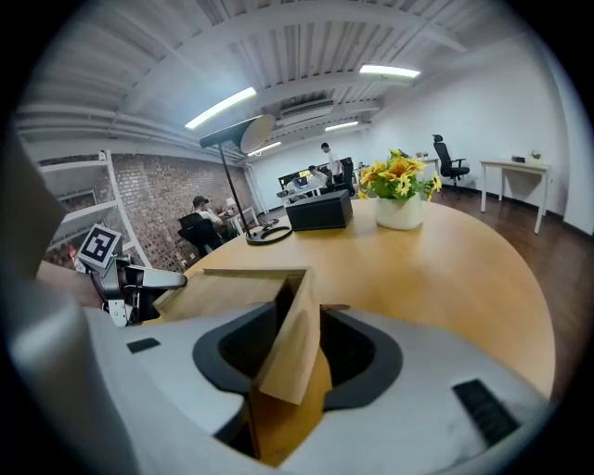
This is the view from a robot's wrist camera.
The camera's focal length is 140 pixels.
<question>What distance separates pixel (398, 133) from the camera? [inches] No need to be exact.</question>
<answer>Depth: 117 inches.</answer>
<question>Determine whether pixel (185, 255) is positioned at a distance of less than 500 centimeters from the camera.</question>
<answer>yes</answer>
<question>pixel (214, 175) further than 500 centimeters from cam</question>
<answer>no</answer>
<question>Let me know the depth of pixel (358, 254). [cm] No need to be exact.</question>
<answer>28 centimeters or so.</answer>
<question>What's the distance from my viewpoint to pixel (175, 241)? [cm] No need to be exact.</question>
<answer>It's about 187 centimeters away.</answer>
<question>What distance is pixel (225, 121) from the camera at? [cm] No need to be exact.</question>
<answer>Roughly 253 centimeters from the viewpoint.</answer>
